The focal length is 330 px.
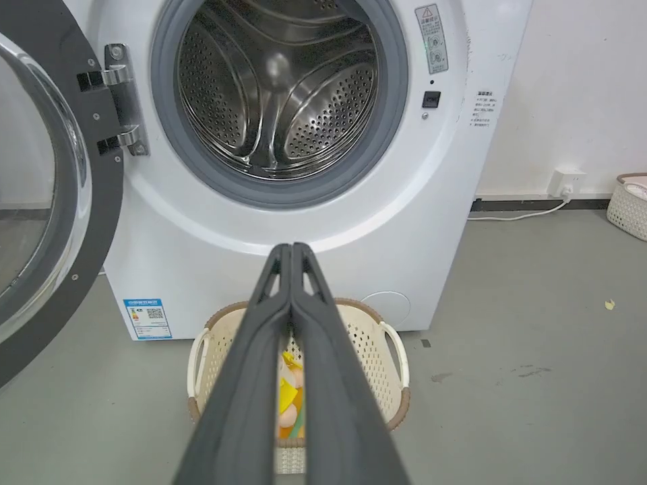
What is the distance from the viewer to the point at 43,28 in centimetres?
27.6

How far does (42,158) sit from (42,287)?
13.1cm

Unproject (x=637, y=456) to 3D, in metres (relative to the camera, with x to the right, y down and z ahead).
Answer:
(0.515, 0.351, 0.544)

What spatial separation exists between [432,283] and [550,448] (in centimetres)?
32.2

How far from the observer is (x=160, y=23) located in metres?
0.37

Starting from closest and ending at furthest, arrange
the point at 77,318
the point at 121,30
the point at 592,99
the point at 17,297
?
the point at 17,297 < the point at 121,30 < the point at 77,318 < the point at 592,99

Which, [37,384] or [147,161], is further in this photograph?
[37,384]

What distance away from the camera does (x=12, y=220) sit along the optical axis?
0.988 feet

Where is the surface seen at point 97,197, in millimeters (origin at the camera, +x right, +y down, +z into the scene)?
(-274, -55, 373)

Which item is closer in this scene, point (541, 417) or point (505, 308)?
point (541, 417)

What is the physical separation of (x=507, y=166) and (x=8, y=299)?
1.27 meters

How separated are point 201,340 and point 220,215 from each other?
0.639 feet

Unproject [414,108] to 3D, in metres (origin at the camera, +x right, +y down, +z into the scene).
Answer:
(0.125, -0.187, 0.461)

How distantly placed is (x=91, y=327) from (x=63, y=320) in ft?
1.25

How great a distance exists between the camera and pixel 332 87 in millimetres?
739

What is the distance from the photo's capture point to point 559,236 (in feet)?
3.58

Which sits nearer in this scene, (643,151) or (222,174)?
(222,174)

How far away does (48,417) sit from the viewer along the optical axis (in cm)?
52.4

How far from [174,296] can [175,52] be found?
0.39 meters

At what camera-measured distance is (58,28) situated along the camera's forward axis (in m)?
0.29

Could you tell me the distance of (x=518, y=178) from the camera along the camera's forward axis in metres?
1.15

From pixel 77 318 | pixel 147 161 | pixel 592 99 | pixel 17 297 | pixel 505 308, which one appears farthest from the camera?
pixel 592 99

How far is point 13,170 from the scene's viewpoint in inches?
11.26
